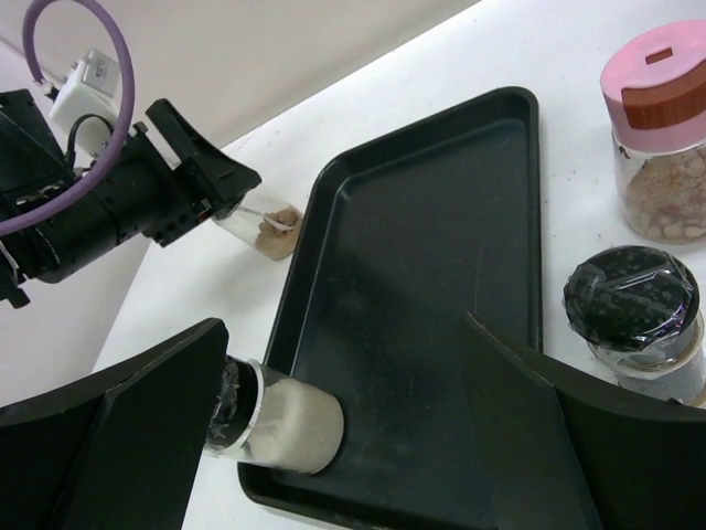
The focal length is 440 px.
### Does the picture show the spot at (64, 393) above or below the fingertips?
below

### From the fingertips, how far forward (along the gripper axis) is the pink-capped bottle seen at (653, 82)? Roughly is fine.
about 10cm

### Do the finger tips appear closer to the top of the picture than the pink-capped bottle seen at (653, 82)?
no

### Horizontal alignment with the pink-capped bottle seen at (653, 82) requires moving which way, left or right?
right

